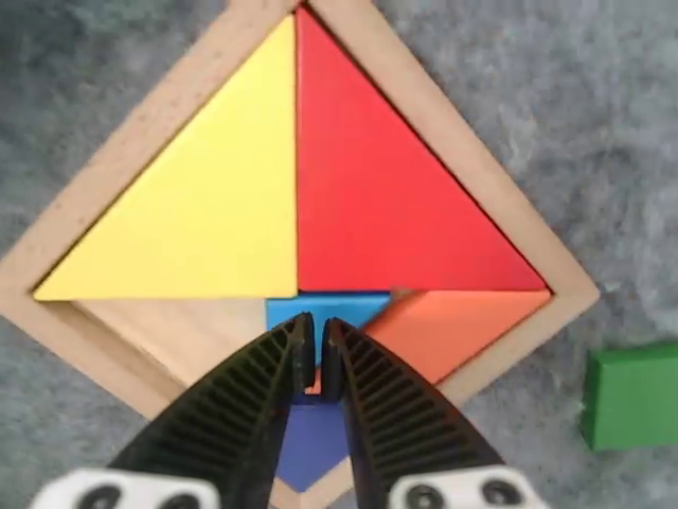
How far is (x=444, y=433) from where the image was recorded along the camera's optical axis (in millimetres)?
89

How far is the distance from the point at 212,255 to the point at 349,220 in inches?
1.44

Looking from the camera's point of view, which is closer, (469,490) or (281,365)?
(469,490)

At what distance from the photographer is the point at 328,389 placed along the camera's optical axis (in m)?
0.116

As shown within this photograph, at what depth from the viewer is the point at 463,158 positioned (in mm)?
122

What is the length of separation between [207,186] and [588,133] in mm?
104

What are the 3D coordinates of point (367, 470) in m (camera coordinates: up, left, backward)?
(-0.038, -0.006, -0.084)

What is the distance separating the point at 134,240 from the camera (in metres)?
0.123

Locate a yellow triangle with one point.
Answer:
(201, 202)

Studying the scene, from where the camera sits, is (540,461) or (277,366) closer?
(277,366)

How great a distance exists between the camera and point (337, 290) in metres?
0.131

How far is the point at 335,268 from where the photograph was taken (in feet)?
0.422

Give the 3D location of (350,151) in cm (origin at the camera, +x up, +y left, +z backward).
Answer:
(2.4, -0.4, -11.8)

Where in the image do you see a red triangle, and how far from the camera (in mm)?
[381,202], 123 mm

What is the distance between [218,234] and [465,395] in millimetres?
89

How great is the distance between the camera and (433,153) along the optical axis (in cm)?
12.3

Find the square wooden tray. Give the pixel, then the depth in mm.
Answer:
[143, 127], 114 mm

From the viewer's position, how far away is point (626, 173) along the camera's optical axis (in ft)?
0.456

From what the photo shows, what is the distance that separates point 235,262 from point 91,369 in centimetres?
5.4

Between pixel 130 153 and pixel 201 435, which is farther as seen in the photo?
pixel 130 153
